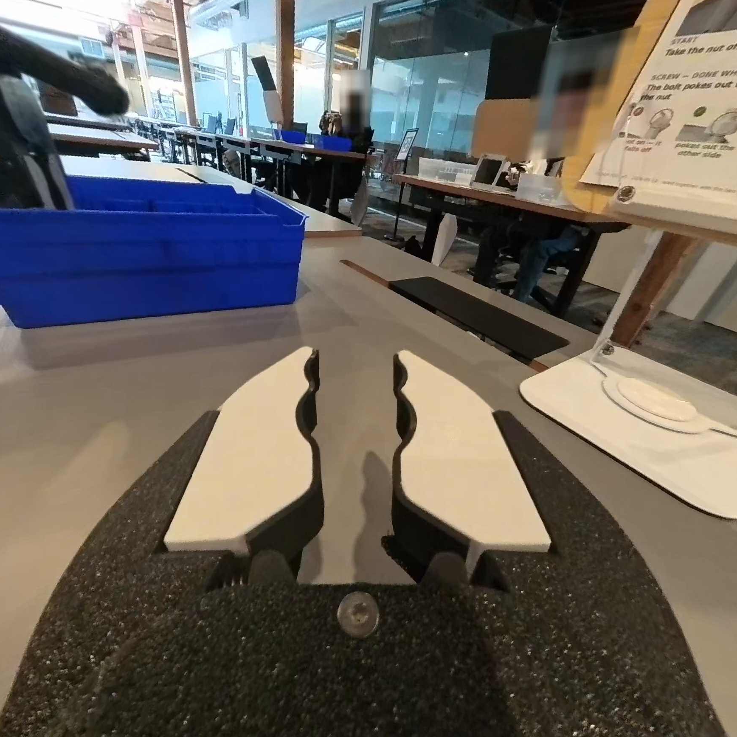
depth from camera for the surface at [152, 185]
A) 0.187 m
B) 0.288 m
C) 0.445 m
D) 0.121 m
C)
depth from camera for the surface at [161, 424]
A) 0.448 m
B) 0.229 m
B)
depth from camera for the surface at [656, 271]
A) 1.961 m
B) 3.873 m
A)
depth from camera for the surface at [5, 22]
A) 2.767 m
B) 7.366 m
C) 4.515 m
C)
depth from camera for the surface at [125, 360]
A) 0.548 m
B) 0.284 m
B)
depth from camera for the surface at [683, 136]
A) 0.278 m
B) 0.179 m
A)
